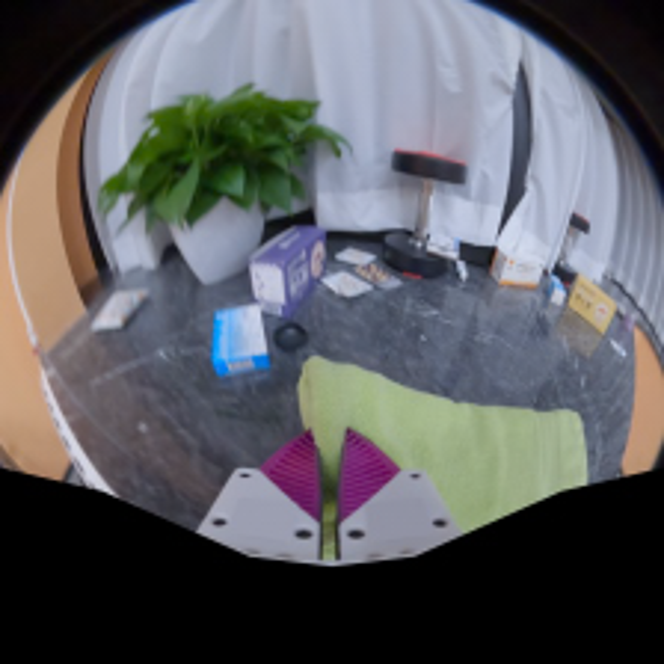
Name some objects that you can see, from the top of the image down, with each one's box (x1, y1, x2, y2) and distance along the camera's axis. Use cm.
- potted green plant: [98, 83, 350, 285]; 30.7 cm
- purple box: [249, 225, 326, 317]; 37.1 cm
- orange and white box: [492, 249, 542, 288]; 52.4 cm
- white packet: [335, 249, 376, 267]; 59.0 cm
- white packet: [320, 273, 374, 296]; 48.9 cm
- white packet: [92, 290, 148, 332]; 38.8 cm
- blue box: [210, 305, 270, 376]; 32.4 cm
- black round lid: [273, 323, 308, 350]; 36.4 cm

